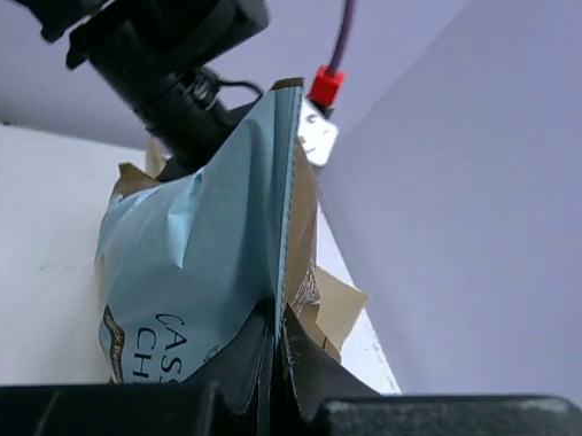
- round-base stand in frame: no
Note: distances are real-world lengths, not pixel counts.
- the spot at <503, 421> → the spot at <62, 277> length: 65 cm
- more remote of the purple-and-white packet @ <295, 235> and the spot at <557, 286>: not visible
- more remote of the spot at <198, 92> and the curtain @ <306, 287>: no curtain visible
- shallower of the spot at <356, 166> and the spot at <106, 133>: the spot at <106, 133>
